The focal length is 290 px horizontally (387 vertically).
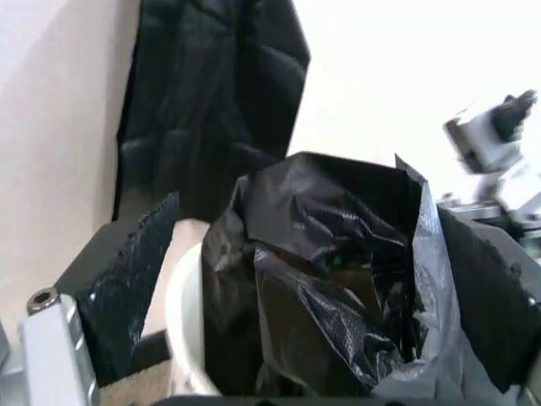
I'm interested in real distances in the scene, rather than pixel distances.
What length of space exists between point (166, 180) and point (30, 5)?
187 mm

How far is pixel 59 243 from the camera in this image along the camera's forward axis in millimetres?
357

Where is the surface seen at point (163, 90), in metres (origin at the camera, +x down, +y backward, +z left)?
(-0.096, -0.333, 0.121)

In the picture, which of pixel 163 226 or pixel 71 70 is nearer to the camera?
pixel 163 226

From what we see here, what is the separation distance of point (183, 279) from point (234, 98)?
244 millimetres

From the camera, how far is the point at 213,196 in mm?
481

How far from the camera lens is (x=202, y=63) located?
385mm

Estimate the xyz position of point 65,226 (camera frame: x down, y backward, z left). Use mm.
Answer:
(22, -356, 250)

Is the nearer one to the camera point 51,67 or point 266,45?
point 51,67

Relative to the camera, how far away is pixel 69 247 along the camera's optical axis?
14.43 inches

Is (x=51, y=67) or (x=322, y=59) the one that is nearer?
(x=51, y=67)

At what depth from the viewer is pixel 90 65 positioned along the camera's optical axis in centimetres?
32.4

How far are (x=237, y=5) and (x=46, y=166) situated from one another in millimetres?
281

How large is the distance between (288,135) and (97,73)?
0.274 metres

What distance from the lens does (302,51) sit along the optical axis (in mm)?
450

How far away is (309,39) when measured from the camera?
548 mm

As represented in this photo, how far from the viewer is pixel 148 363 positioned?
519mm

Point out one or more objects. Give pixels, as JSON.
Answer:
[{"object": "garbage bag", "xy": [331, 283]}]
